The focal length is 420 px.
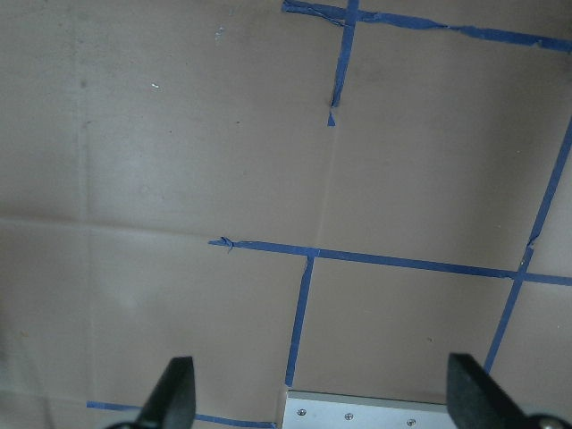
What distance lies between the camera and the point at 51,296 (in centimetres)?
48.0

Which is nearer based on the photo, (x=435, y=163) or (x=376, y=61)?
(x=376, y=61)

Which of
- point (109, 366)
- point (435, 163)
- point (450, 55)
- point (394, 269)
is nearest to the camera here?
point (450, 55)

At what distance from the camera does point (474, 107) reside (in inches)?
16.09

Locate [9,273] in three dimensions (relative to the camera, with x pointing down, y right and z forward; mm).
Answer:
(68, -316, 470)

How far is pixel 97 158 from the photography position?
42.5 cm

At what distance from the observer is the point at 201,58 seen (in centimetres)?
39.3

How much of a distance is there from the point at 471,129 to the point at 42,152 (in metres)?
0.434

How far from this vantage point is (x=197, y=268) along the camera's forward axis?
0.468m

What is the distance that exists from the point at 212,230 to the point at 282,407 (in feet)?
0.846

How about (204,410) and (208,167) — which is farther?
(204,410)

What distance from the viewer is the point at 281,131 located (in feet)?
1.366

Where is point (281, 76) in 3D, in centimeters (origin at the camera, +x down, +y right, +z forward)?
(-13.2, -0.6, 39.8)

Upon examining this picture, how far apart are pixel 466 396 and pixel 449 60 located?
0.347m

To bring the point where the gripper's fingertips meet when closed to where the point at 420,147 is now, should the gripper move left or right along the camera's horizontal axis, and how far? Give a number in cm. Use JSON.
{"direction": "right", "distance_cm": 12.3}

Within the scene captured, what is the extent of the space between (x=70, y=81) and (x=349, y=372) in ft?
1.470

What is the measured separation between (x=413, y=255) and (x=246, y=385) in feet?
0.867

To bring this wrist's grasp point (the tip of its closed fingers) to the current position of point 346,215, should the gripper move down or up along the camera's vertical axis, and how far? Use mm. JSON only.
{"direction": "up", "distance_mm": 56}

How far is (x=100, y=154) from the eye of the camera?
1.389ft

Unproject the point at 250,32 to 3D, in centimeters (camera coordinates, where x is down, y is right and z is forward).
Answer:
(-16.9, -3.4, 38.5)

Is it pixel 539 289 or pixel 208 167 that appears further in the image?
pixel 539 289

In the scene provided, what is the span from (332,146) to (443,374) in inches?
12.76

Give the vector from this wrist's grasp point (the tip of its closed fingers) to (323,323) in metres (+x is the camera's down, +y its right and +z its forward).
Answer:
(0.071, 0.030, 0.333)

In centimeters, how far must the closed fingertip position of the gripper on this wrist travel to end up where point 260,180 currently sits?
29.2

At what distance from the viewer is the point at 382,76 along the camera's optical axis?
1.308ft

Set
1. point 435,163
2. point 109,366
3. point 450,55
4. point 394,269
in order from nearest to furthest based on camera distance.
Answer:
1. point 450,55
2. point 435,163
3. point 394,269
4. point 109,366

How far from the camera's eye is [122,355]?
509mm
